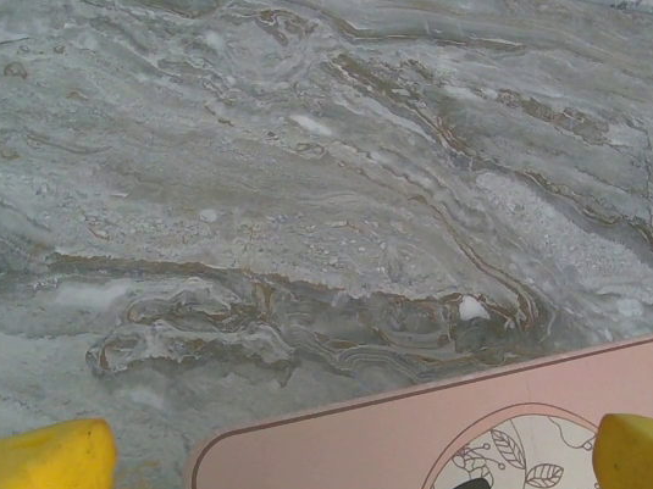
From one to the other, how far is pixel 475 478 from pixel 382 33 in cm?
40.4

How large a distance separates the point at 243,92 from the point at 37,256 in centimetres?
18.6

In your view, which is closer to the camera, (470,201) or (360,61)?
(470,201)

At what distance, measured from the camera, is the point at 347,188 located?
341 mm

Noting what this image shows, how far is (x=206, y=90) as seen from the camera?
36.0cm

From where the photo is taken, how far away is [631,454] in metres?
0.08

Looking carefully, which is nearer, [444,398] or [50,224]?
[444,398]

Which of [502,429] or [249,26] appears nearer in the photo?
[502,429]

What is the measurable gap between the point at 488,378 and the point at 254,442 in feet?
0.31

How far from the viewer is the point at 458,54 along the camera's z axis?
466mm

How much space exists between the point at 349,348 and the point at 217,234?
0.347ft

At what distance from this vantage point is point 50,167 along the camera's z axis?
29.6cm

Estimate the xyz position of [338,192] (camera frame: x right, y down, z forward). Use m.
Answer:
(0.009, -0.036, 0.337)

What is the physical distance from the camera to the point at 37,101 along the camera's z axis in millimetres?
320

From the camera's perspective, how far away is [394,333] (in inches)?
11.32

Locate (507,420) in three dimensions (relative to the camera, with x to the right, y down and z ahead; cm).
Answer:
(7.1, 6.9, 18.1)

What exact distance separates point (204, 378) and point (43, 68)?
0.806ft

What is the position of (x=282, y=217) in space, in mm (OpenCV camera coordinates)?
(-28, -17, 315)

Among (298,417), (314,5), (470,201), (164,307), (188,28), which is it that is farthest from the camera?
(314,5)

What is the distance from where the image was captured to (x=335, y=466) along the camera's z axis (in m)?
0.16

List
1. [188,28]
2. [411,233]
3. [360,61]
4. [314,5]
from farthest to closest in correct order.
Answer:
1. [314,5]
2. [360,61]
3. [188,28]
4. [411,233]

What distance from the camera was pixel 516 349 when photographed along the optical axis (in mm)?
301

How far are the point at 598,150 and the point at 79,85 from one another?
43.4 centimetres
